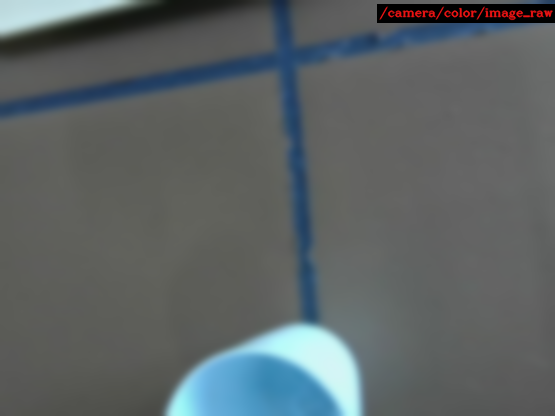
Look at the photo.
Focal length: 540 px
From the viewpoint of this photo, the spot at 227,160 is 11.5 inches away.
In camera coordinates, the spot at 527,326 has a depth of 10.1 inches.
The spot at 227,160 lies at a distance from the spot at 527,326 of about 6.7 inches.
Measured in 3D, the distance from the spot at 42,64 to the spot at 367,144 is 7.8 inches.
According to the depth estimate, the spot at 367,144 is 10.7 inches from the camera.
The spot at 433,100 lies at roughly 10.4 inches from the camera.
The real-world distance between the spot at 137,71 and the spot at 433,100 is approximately 6.4 inches.
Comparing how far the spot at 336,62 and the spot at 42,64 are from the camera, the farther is the spot at 42,64.
